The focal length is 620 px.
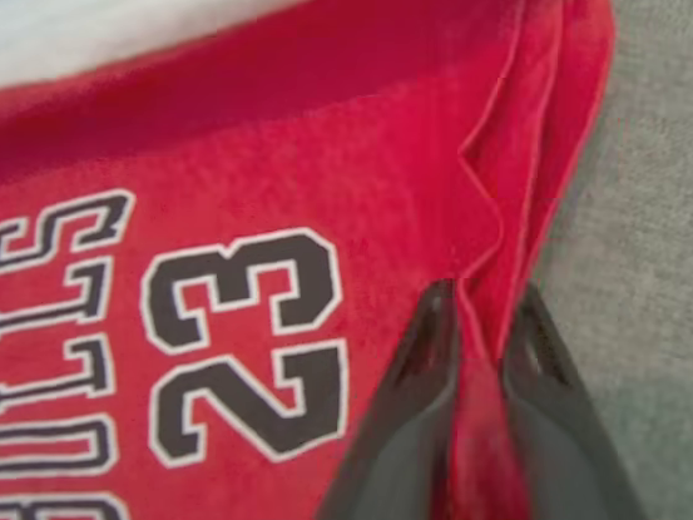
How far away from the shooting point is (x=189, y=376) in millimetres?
101

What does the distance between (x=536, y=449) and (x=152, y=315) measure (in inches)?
2.55

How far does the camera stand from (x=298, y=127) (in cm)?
10.8

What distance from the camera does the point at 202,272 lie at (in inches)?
4.15

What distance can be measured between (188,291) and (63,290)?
0.021 meters

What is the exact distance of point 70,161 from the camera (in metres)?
0.115

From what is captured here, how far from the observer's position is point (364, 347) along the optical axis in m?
0.095

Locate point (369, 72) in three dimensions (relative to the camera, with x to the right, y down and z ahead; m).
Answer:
(0.004, -0.033, 0.107)

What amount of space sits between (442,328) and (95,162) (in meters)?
0.068

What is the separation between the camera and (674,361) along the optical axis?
9.0 centimetres

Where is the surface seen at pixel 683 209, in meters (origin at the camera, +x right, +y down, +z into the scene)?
(0.057, -0.008, 0.096)

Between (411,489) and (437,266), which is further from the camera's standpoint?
(437,266)

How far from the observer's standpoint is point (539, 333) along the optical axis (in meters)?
0.084

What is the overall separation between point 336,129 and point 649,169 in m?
0.055

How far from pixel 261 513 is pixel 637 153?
3.27 inches

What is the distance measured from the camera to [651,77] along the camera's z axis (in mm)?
105

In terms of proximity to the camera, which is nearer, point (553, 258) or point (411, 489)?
point (411, 489)

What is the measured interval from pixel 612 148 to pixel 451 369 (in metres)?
0.052

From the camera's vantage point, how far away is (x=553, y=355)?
0.080 metres

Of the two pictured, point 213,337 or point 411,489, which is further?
point 213,337

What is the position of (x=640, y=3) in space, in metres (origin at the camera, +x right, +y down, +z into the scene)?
(0.057, -0.050, 0.111)
